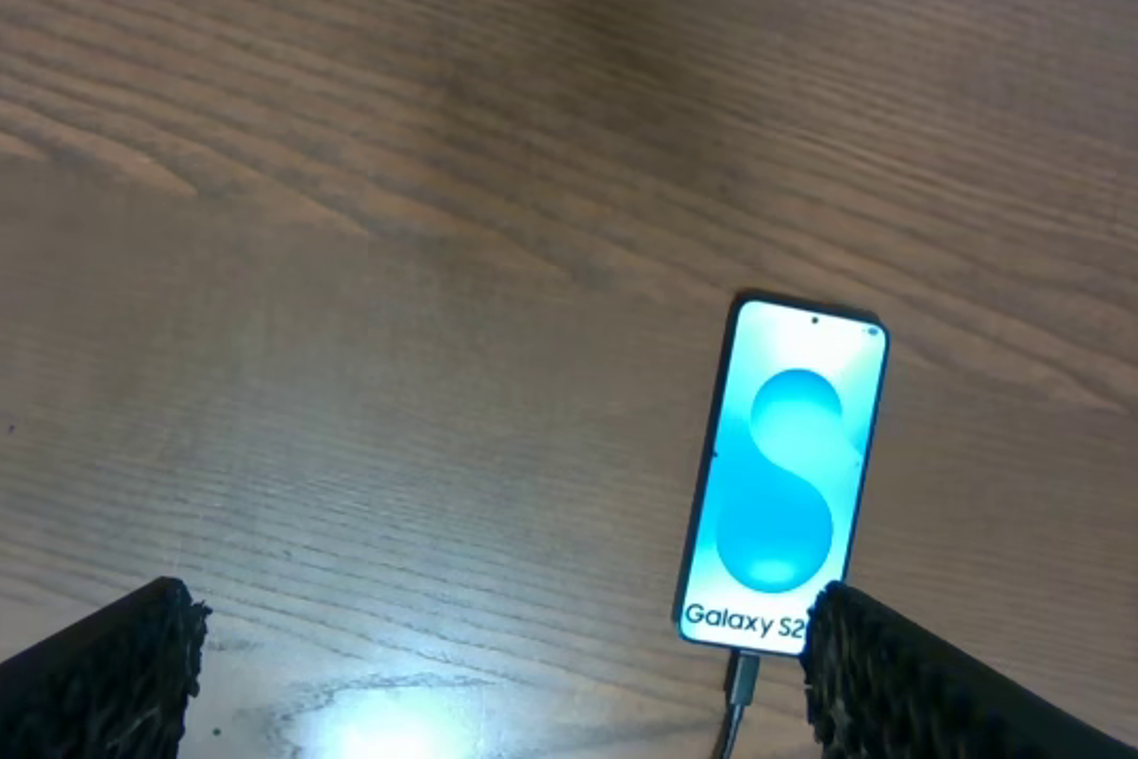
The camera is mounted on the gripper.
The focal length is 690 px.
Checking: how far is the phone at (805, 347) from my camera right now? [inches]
I'd say 12.1in.
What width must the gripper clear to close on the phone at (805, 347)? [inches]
2.9in
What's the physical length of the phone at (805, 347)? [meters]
About 0.159m, I think.
